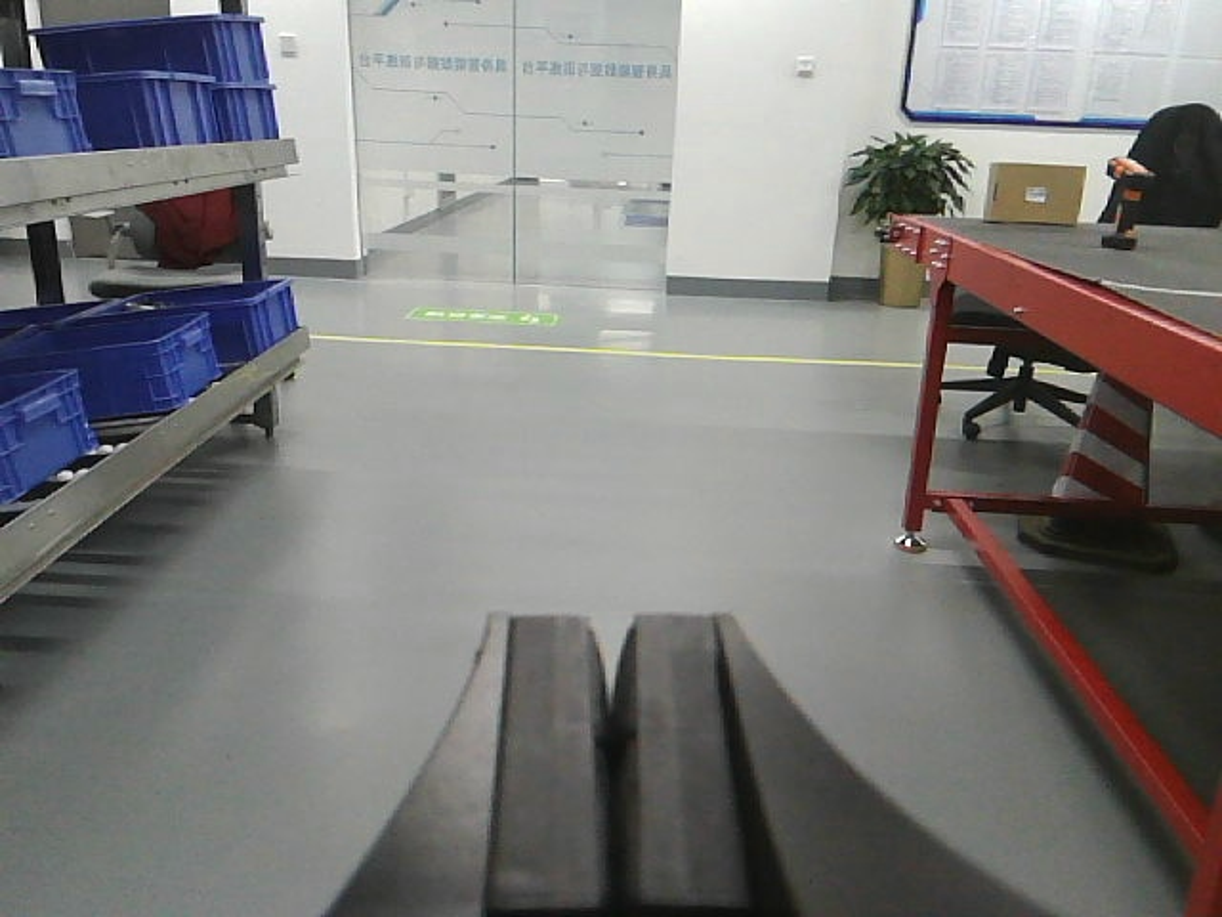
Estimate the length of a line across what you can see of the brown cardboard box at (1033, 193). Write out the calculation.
Real size ≈ 23.2 cm
Endpoints: (987, 191), (1080, 196)
Size in the image = √((1080 - 987)² + (196 - 191)²) = 93 px
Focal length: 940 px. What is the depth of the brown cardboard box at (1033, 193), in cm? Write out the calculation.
Distance = focal length × real size / size in the image = 940 × 23.2 / 93 = 234.5 cm
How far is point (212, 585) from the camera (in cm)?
205.1
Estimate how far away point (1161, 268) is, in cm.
167.1
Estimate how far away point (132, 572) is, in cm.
209.2
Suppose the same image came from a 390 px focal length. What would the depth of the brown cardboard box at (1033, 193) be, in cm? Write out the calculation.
Distance = focal length × real size / size in the image = 390 × 23.2 / 93 = 97.3 cm
